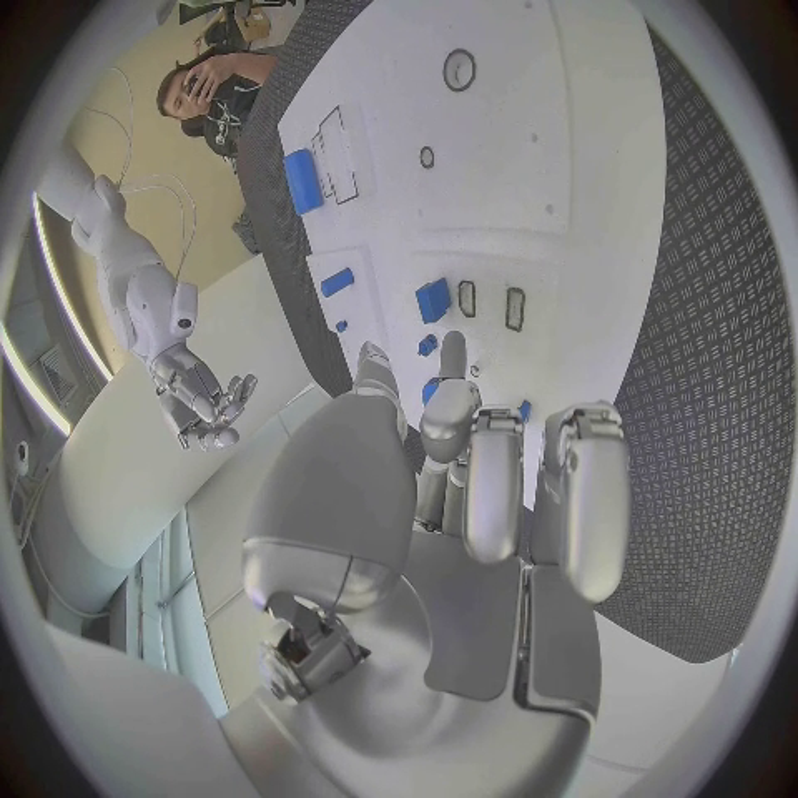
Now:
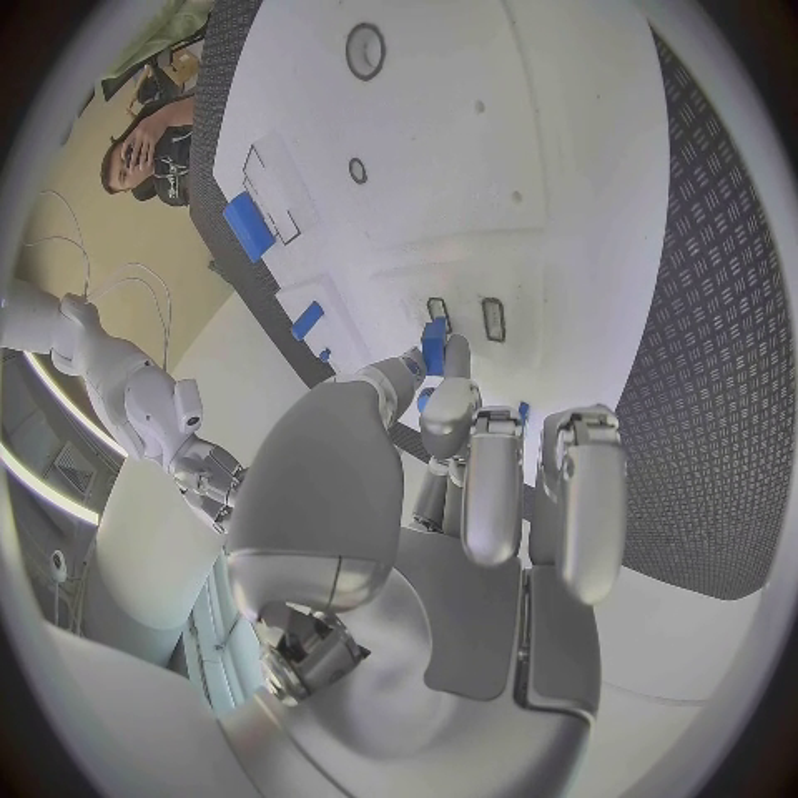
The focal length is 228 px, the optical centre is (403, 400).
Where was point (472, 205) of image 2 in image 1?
[515, 207]
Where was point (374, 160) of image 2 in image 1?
[444, 153]
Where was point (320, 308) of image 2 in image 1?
[351, 275]
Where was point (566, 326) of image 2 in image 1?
[573, 325]
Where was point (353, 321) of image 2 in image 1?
[379, 296]
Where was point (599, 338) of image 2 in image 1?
[599, 340]
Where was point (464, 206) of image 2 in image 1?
[508, 207]
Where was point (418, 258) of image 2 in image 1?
[459, 243]
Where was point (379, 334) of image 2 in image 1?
[403, 313]
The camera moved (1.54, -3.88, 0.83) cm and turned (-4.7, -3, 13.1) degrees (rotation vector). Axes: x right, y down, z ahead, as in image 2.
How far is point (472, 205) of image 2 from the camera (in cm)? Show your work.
Match in image 1: (515, 207)
Lens distortion: too large to triangulate
Depth by eye: about 8.0 cm
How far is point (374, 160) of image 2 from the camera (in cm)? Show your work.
Match in image 1: (444, 153)
Lens distortion: too large to triangulate
Depth by eye: about 8.8 cm
